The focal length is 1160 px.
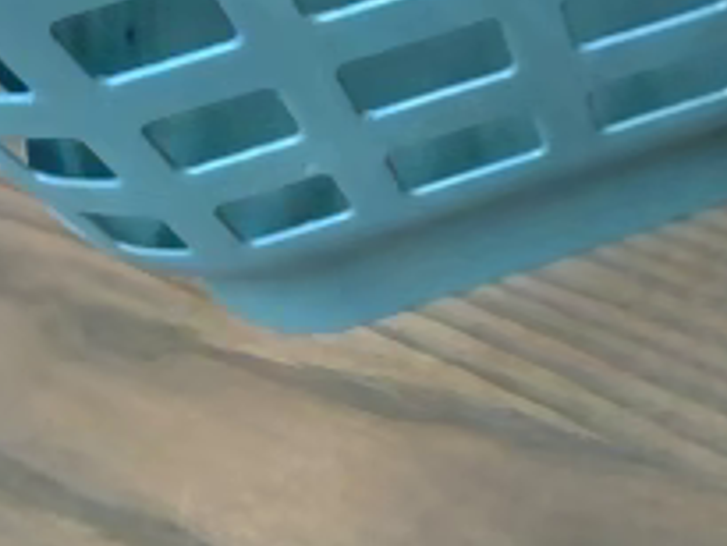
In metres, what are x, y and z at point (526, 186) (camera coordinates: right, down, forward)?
(0.031, -0.016, 0.217)

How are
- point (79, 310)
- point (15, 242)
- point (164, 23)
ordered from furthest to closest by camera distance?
point (15, 242), point (79, 310), point (164, 23)

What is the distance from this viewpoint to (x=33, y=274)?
299 millimetres

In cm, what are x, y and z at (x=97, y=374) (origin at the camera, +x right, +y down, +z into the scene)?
(-5.7, 2.3, 27.4)

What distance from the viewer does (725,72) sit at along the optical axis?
19.4 centimetres

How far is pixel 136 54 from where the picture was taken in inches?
7.38

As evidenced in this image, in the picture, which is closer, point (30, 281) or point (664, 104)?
point (664, 104)

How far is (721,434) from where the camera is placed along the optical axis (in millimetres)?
209

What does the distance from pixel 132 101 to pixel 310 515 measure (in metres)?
0.091

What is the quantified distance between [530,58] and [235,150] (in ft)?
0.169

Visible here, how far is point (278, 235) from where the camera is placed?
0.706 ft

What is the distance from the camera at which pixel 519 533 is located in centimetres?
21.3

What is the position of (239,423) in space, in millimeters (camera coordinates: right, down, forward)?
(-25, 32, 252)

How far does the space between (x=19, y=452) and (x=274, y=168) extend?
0.357 ft

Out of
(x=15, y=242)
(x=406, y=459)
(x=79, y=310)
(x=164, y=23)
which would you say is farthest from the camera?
(x=15, y=242)

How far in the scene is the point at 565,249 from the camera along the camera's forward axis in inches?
9.48

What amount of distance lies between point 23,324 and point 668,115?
0.165 meters

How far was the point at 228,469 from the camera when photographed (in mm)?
246

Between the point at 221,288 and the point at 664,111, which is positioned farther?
the point at 221,288

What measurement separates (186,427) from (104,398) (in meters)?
0.023

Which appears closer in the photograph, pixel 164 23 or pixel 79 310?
pixel 164 23

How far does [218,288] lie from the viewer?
0.808 feet

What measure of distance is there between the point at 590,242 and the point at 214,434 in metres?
0.088
